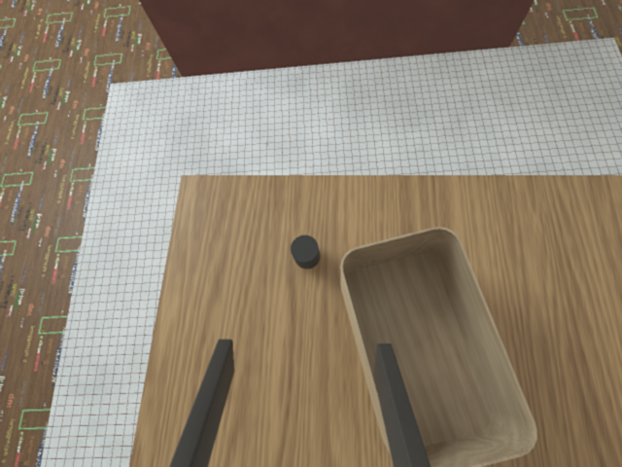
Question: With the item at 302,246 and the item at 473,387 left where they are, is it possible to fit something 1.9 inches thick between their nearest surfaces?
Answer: No

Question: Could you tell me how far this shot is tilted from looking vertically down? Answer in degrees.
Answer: 20

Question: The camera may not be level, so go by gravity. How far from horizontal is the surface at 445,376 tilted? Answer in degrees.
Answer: 0

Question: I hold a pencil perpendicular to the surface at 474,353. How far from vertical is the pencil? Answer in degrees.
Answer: 89

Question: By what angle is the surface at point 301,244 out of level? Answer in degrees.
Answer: 0

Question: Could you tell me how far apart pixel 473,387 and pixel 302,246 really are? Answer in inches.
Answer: 7.2

